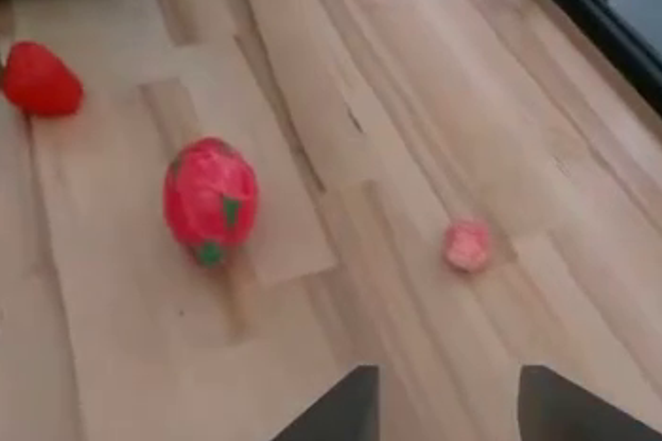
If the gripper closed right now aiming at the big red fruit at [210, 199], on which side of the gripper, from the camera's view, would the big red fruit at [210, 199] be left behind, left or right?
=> Left
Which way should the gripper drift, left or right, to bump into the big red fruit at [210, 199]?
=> Left
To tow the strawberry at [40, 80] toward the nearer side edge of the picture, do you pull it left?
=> Yes
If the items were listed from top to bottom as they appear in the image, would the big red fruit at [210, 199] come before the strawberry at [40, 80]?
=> No
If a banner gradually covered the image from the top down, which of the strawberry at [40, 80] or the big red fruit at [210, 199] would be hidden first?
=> The strawberry
